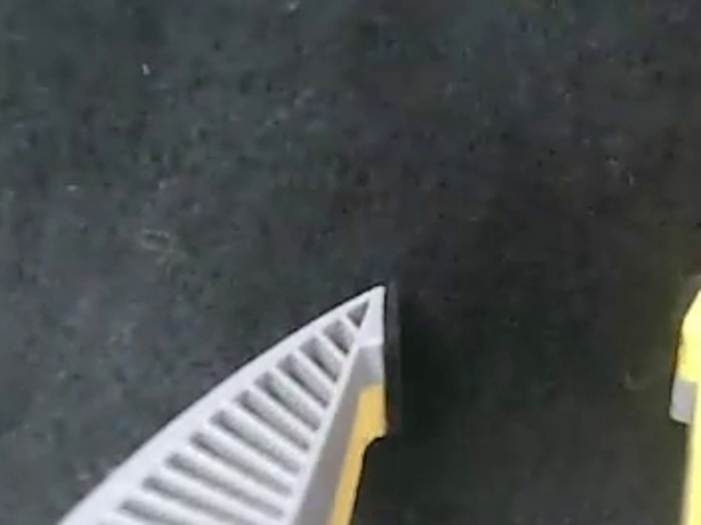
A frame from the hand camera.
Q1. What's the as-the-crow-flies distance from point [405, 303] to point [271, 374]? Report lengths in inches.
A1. 1.5in

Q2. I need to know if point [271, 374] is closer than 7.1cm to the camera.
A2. no

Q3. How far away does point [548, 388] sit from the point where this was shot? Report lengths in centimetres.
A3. 14.7cm

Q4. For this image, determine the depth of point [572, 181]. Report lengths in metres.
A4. 0.140m

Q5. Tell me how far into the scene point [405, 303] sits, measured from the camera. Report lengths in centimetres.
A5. 14.5cm

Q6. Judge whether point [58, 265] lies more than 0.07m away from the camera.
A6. yes

